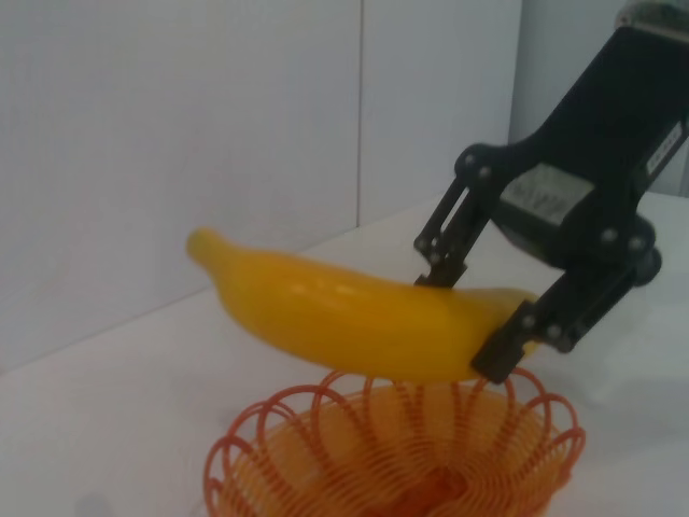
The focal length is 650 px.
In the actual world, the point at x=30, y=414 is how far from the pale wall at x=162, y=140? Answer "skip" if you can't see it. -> roughly 0.20 m
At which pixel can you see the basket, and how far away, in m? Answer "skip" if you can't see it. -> x=259, y=432, 0.29 m
